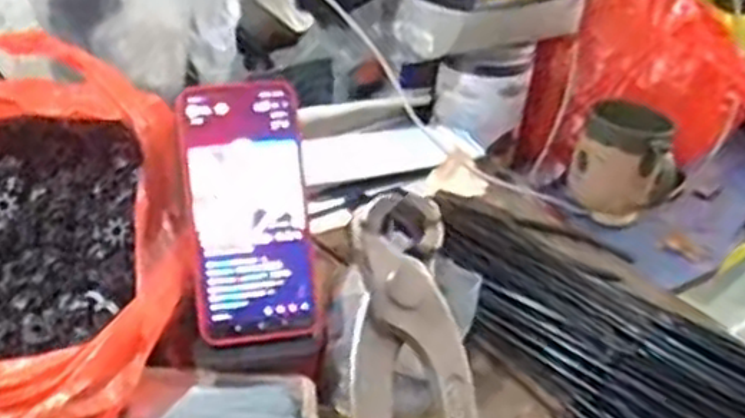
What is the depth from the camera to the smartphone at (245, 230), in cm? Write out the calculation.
Edge pixels: (234, 81), (260, 341)
Real size parallel to the image plane: about 16.7 cm
Size in pixels = sqrt((260 - 234)^2 + (341 - 81)^2) = 261 px
Focal length: about 900 px
Distance = focal length * real size / size in pixels = 900 * 16.7 / 261 = 57.6 cm
